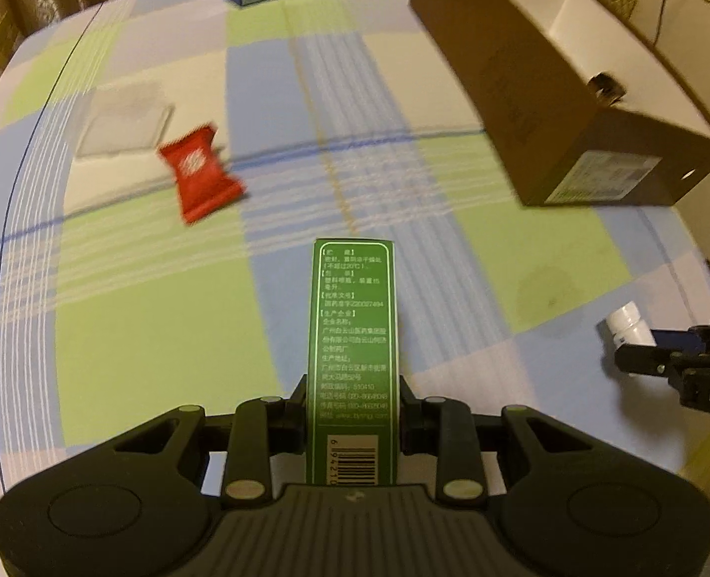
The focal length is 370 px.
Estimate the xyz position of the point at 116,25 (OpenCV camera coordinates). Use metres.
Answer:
(-0.324, -0.359, 0.330)

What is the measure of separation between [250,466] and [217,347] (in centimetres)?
14.7

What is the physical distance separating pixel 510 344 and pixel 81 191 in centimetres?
33.8

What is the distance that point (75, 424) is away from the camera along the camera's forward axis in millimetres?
170

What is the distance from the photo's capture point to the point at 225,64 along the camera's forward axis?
11.84 inches

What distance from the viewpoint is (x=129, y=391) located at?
185 millimetres

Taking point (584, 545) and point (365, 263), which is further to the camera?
point (365, 263)

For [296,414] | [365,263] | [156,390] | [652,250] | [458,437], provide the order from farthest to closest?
1. [652,250]
2. [156,390]
3. [365,263]
4. [296,414]
5. [458,437]

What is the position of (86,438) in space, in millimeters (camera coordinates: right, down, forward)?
(-162, 89, 168)

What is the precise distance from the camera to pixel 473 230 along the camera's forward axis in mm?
256

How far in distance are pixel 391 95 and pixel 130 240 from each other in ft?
0.817

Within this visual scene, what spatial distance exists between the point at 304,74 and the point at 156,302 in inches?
9.46

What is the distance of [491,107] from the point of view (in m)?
0.281

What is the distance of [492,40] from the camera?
0.248 m

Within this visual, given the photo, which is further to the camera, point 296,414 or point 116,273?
point 116,273

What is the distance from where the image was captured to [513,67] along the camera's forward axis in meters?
0.234

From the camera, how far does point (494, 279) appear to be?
241 mm

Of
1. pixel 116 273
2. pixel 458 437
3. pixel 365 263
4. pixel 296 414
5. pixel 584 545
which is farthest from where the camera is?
pixel 116 273

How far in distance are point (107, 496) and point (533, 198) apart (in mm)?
298

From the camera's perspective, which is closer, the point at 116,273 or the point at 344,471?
the point at 344,471

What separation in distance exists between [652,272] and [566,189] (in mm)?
131

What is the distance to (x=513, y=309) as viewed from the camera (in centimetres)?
23.3

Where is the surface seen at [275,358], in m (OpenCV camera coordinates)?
(-0.045, 0.039, 0.205)
